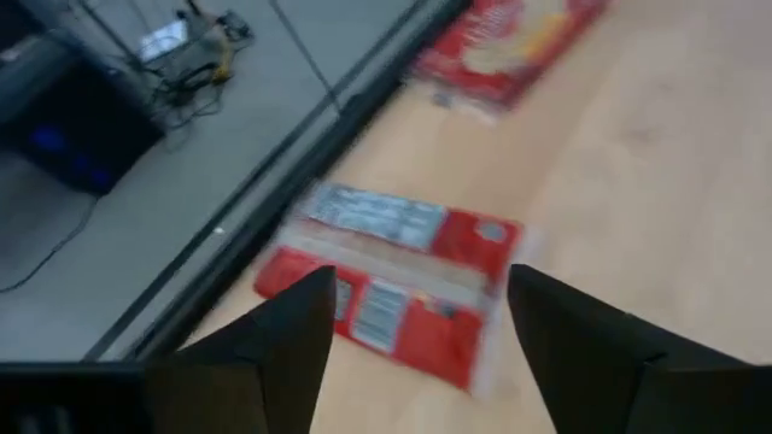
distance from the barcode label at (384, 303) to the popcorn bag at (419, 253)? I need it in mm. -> 38 mm
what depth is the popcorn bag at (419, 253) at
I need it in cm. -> 24.7 cm
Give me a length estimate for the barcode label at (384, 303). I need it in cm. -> 3.8 cm
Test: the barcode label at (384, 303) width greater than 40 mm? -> No
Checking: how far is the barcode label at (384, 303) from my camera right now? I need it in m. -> 0.236 m
